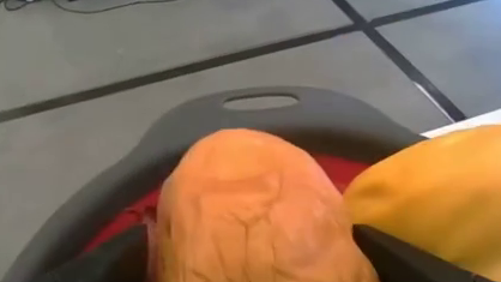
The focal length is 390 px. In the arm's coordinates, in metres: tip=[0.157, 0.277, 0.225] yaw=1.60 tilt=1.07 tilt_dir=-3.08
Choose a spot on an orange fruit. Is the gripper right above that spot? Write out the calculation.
Orange fruit: at (260, 267)
Where the gripper would land: (256, 242)
Gap right in the image ≈ 0.000 m
Gap up in the image ≈ -0.018 m
Image right, in the arm's axes = (cos(yaw), sin(yaw)) = (cos(1.60), sin(1.60)) = (-0.029, 1.000)
Image up, in the arm's axes = (-sin(yaw), cos(yaw)) = (-1.000, -0.029)
Move = gap right × image right + gap up × image up = 0.000 × (-0.029, 1.000) + (-0.018) × (-1.000, -0.029) = (0.018, 0.001) m
Goal = tip + move = (0.157, 0.277) + (0.018, 0.001) = (0.175, 0.278) m
Distance to move = √(0.018² + 0.001²) = 0.018 m
Lined up (within 0.02 m)? 0.018 < 0.02, so yes
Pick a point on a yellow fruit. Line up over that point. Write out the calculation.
Yellow fruit: at (495, 213)
Where the gripper would land: (256, 242)
Gap right in the image ≈ 0.053 m
Gap up in the image ≈ -0.008 m, after correcting for the viewing angle (in raw pixels, the point is above the landing spot)
Image right, in the arm's axes = (cos(yaw), sin(yaw)) = (cos(1.60), sin(1.60)) = (-0.029, 1.000)
Image up, in the arm's axes = (-sin(yaw), cos(yaw)) = (-1.000, -0.029)
Move = gap right × image right + gap up × image up = 0.053 × (-0.029, 1.000) + (-0.008) × (-1.000, -0.029) = (0.006, 0.053) m
Goal = tip + move = (0.157, 0.277) + (0.006, 0.053) = (0.163, 0.330) m
Distance to move = √(0.006² + 0.053²) = 0.053 m
Already lined up (within 0.02 m)? 0.053 ≥ 0.02, so no
